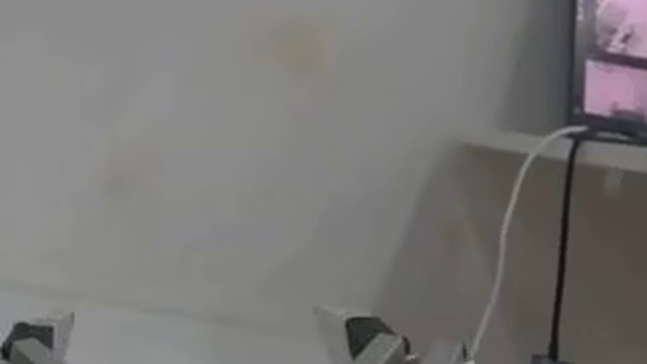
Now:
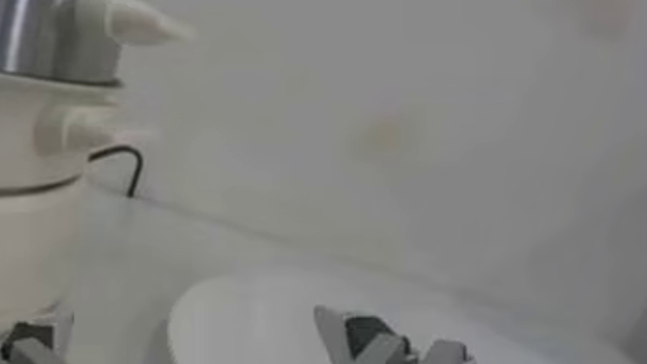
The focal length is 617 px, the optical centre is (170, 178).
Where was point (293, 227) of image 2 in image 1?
[53, 276]
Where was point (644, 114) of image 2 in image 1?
[343, 139]
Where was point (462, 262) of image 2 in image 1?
[213, 289]
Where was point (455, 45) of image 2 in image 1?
[178, 89]
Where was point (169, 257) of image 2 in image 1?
out of view
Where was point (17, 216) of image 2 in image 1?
out of view
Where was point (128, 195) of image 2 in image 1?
out of view
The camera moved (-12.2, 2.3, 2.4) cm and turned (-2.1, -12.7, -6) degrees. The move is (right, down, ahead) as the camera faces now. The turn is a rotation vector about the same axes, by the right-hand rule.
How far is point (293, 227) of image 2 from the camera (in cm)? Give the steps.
Same point in image 1: (53, 276)
Lens distortion: small
With the camera's turn undone = (53, 276) rotated by (2.1, 12.7, 6) degrees = (183, 246)
Parallax in x = 183 - 293 = -110 px
Pixels from centre = 183 - 170 = 13 px
Depth = (focal length × move right - pixels from centre × move ahead) / parallax = (617 × (-12.2) - 13 × 2.4) / (-110) = (-7527.4 - 31.2) / (-110) = -7558.6 / (-110) = 68.7 cm
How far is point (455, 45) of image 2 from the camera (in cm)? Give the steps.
Same point in image 1: (178, 89)
Lens distortion: small
With the camera's turn undone = (178, 89) rotated by (2.1, 12.7, 6) degrees = (329, 71)
Parallax in x = 329 - 455 = -126 px
Pixels from centre = 329 - 170 = 159 px
Depth = (focal length × move right - pixels from centre × move ahead) / parallax = (617 × (-12.2) - 159 × 2.4) / (-126) = (-7527.4 - 381.6) / (-126) = -7909 / (-126) = 62.8 cm
